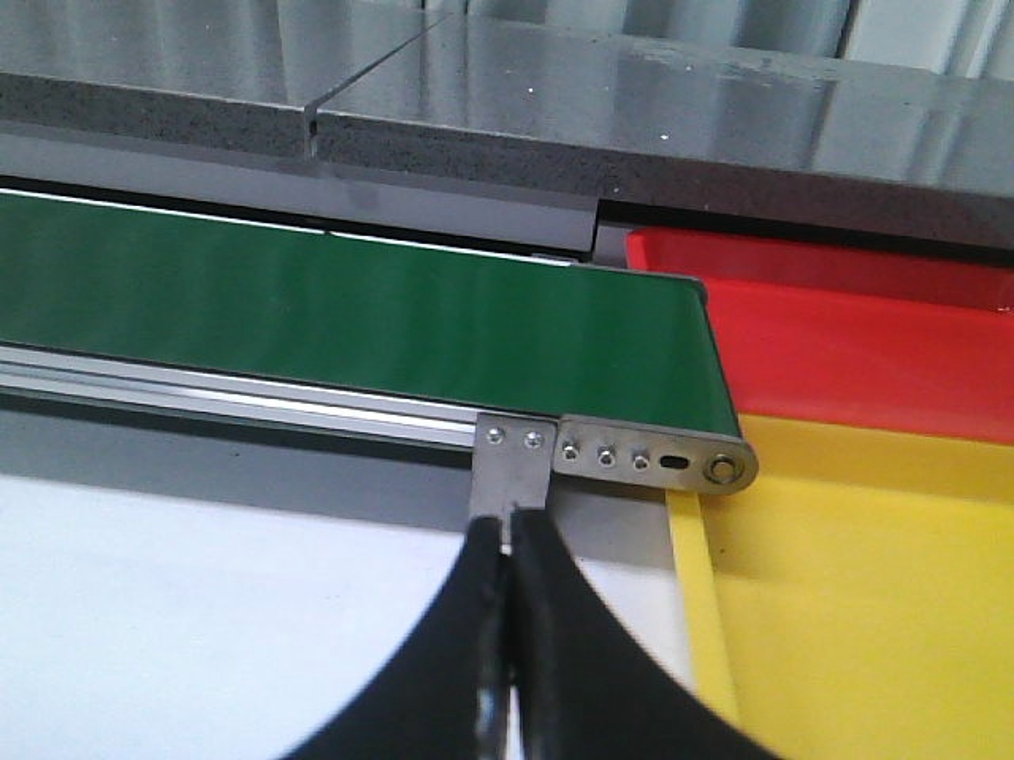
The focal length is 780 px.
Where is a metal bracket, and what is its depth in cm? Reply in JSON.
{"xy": [512, 455], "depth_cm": 32.4}
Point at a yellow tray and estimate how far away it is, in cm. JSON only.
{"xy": [850, 581], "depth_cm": 34.4}
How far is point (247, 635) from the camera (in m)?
0.297
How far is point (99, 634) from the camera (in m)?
0.292
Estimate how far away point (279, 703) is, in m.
0.275
